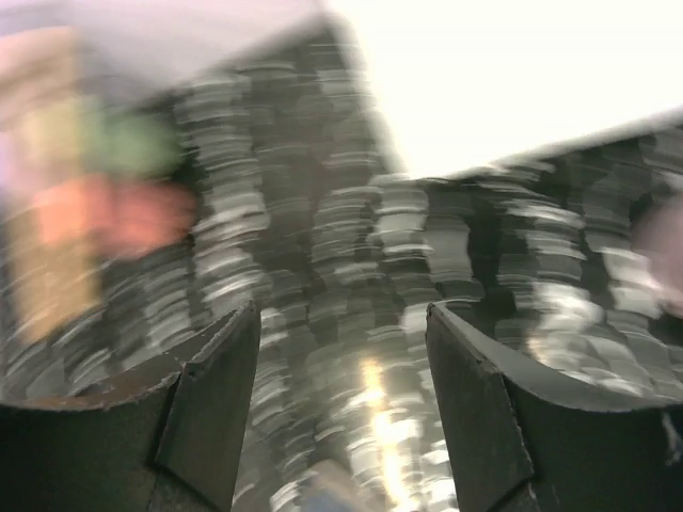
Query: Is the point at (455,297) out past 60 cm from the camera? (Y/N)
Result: N.
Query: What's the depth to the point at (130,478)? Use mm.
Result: 63 mm.
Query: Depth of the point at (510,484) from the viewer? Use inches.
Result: 2.9 in.
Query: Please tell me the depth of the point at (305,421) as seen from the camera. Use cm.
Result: 45.4 cm.
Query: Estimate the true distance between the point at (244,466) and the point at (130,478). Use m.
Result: 0.472 m.
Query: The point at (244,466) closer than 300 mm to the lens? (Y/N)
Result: N.
